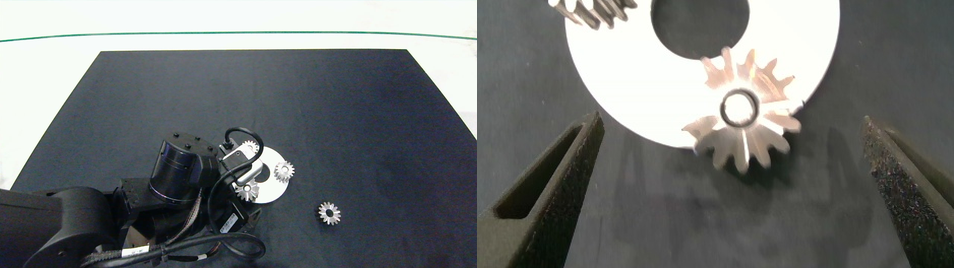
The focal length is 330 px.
**Question:** Measure point (771, 253) to the white disc at (805, 33), straight line. (in centimetres) No need to be exact.
**Answer:** 12 centimetres or so.

**Question:** Looking at this photo, is the larger gear at (741, 112) farther from the camera than point (869, 224)? (yes/no)
**Answer:** no

**Question:** Which one is farther, camera-wise: point (674, 225) or point (900, 195)?
**Answer:** Point (674, 225) is the farther one.

**Question:** Distance of point (869, 224) relative to the larger gear at (741, 112)? (in centimetres) No need to be exact.
**Answer:** Around 9 centimetres.

**Question:** So how far away from us is the white disc at (805, 33) in this picture? (in centimetres) No need to be exact.
**Answer:** Maybe 17 centimetres.

**Question:** I'd like the distance from the camera to point (684, 153). (in centimetres) No need to be exact.
**Answer:** Roughly 17 centimetres from the viewpoint.

**Question:** What's the depth of point (771, 253) in this frame? (in centimetres) No need to be exact.
**Answer:** The camera is 18 centimetres from point (771, 253).

